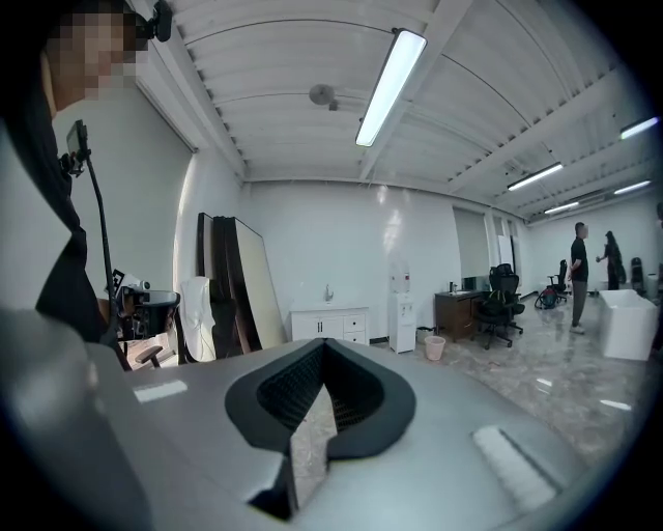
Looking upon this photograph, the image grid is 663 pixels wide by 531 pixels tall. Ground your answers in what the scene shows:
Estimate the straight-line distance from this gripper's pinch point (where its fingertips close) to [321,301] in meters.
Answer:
2.359

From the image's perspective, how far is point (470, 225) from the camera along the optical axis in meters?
2.963

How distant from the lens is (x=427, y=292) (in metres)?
2.577

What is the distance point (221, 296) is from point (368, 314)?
1.685 m

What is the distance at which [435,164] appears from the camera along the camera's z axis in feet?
6.912

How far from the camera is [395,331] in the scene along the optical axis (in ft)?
6.874

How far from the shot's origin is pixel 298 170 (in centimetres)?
235.4

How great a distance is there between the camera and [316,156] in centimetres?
213.9

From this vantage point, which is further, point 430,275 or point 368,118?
point 430,275

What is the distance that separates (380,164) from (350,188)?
65.8cm

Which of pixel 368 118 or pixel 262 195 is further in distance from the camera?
pixel 262 195

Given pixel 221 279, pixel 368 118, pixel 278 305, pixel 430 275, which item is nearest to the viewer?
pixel 368 118

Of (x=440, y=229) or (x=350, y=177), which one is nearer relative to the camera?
(x=350, y=177)

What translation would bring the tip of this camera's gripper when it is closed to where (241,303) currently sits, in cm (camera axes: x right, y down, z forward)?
(-82.9, 36.6, 129.3)

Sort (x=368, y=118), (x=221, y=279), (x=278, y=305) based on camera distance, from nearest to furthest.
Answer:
(x=368, y=118) → (x=221, y=279) → (x=278, y=305)

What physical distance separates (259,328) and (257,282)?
537 millimetres

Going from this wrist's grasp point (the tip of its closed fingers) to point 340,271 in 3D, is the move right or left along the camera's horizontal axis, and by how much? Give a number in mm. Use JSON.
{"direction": "right", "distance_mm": 220}

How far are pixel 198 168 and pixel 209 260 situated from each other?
1.068m

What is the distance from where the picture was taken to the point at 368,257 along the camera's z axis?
2522 mm

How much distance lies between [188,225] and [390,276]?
2.843 m

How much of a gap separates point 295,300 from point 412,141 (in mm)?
2906

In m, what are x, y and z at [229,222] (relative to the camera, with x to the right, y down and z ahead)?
(-1.019, -0.401, 1.458)

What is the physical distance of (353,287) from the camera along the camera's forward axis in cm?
245.6

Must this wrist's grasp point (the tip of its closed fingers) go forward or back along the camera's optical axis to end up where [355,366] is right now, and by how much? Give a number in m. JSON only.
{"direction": "back", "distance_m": 0.031}

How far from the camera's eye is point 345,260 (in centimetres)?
248.1

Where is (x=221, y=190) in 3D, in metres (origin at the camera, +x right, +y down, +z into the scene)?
(-1.386, -0.925, 1.720)

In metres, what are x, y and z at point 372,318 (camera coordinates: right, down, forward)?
(0.754, 0.963, 2.440)
